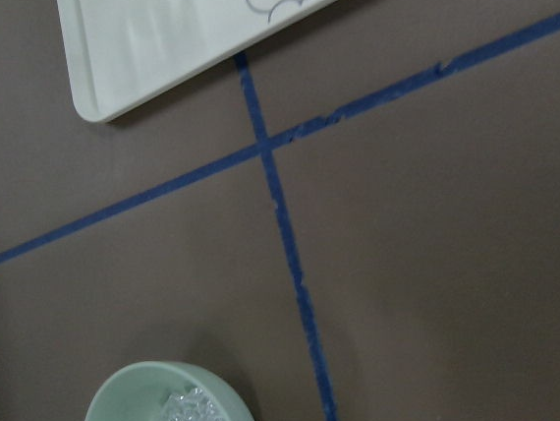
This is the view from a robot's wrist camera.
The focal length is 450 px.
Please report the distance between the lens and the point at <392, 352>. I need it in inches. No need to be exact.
11
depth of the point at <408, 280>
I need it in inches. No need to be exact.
11
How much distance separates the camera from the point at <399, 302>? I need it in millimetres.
282
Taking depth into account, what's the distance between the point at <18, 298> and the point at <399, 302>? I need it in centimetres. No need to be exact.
37
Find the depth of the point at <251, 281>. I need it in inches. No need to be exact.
13
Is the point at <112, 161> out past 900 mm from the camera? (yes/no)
No
